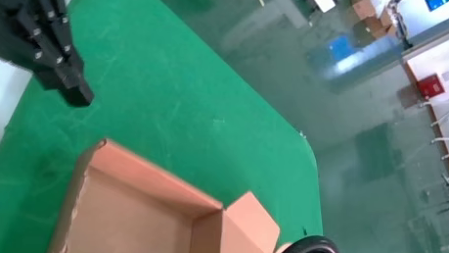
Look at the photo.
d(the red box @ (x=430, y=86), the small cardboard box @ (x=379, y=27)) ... 1.590m
